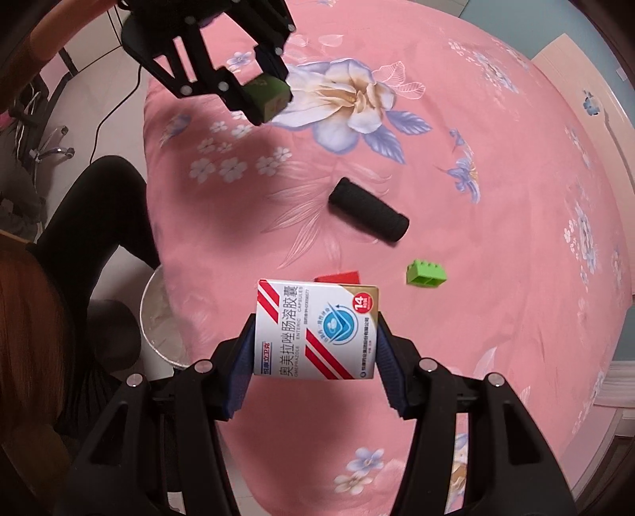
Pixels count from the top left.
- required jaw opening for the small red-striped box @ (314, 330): 53 millimetres.
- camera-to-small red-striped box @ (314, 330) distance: 100 millimetres.
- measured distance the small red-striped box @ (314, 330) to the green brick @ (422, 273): 176 millimetres.
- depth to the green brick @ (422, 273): 236 millimetres.
